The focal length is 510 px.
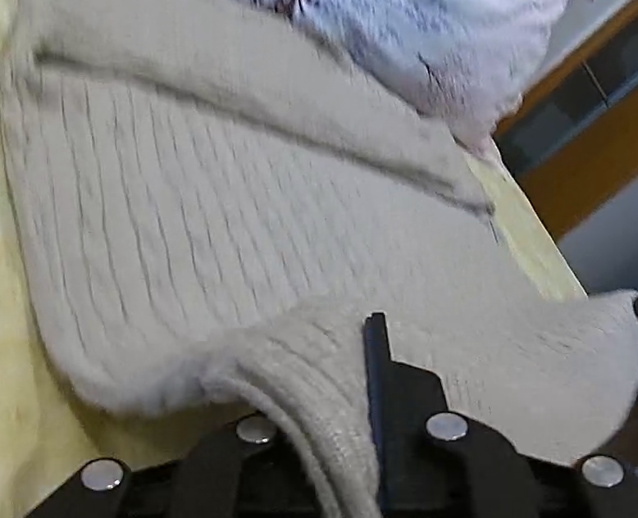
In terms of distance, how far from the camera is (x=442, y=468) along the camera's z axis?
0.079m

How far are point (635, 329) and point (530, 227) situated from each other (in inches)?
15.95

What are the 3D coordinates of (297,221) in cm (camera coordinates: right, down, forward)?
(-1.2, -2.0, 26.9)

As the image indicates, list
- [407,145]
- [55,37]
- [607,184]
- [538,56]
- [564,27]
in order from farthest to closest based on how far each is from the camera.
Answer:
[607,184], [564,27], [538,56], [407,145], [55,37]

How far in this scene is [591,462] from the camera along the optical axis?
6.8 centimetres

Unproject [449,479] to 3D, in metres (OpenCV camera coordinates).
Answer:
(0.021, 0.038, 0.077)

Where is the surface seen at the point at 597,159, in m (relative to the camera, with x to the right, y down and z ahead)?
(1.083, -0.371, 1.720)

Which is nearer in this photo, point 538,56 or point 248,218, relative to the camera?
point 248,218

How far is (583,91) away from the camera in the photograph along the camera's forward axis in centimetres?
166.8

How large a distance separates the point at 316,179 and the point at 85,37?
16.5 centimetres

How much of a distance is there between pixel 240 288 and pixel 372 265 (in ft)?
0.362

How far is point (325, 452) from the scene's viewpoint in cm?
8.0

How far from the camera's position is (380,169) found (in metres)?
0.405

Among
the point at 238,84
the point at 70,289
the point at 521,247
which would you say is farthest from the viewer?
the point at 521,247

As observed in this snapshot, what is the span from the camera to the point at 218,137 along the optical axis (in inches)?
10.40

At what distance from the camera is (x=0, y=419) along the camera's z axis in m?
0.113

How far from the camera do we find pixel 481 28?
0.552 meters

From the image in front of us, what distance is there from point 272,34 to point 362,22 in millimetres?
118

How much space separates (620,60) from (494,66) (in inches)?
56.75

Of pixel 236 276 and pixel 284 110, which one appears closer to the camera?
pixel 236 276

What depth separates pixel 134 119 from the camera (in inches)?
8.52

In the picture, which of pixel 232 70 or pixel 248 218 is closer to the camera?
pixel 248 218

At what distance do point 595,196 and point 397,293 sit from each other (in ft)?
5.803
